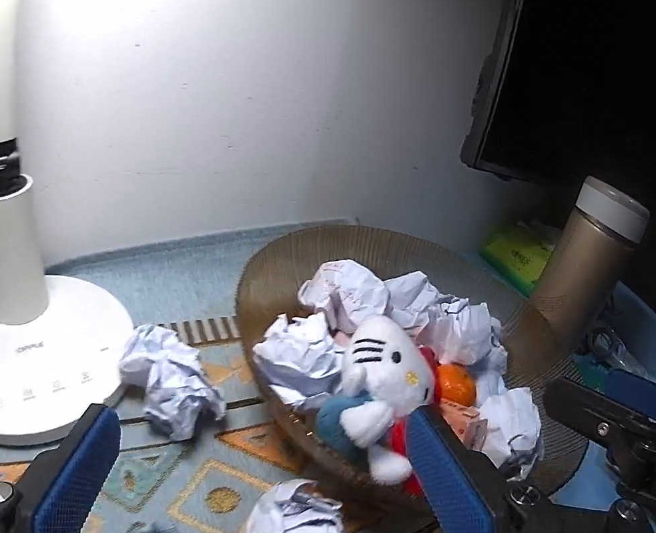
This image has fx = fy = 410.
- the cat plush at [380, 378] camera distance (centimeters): 18
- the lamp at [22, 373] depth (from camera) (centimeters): 20
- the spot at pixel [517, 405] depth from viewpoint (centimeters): 22
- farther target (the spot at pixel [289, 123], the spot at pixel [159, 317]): spot at pixel [289, 123]
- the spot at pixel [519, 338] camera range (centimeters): 34
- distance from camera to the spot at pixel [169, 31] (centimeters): 25
